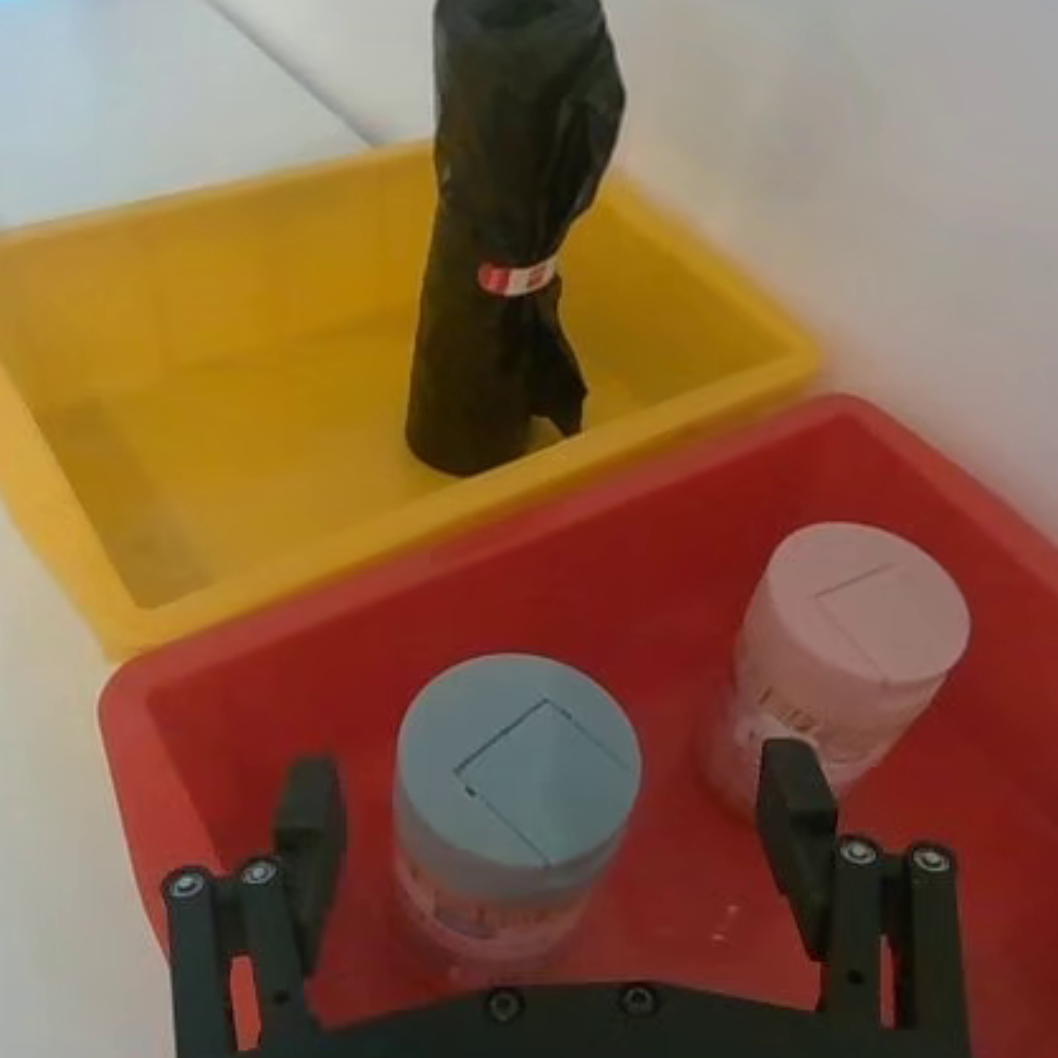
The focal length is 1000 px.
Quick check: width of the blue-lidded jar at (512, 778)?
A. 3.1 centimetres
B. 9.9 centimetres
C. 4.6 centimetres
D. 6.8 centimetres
C
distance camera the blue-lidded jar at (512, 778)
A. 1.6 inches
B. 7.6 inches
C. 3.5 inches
B
